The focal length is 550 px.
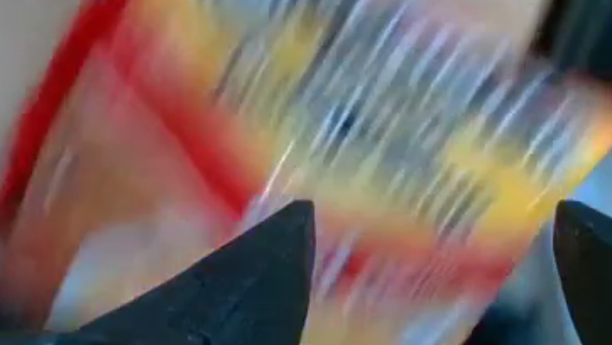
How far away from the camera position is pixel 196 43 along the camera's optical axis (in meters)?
0.148

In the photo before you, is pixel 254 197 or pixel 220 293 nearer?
pixel 220 293

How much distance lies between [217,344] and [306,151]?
0.100 m

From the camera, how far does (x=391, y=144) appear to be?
16.1cm

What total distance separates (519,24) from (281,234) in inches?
7.49

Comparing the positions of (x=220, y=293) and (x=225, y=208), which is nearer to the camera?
(x=220, y=293)

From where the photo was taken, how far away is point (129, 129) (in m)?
0.160

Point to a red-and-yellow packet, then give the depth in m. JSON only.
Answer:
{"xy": [327, 137], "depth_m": 0.159}

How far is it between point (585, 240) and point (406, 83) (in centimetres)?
7.9

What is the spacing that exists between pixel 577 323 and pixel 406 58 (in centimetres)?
8.6

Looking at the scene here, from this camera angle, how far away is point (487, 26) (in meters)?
0.234

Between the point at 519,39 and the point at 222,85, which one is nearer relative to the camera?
the point at 222,85

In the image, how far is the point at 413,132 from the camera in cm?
16.0

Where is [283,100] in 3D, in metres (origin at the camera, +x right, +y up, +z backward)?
(-0.006, 0.020, -0.154)

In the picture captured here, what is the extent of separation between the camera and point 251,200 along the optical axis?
164mm

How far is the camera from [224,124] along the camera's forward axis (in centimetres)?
15.6

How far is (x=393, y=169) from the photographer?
0.164 metres

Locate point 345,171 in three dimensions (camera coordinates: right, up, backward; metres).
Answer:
(0.012, 0.000, -0.163)
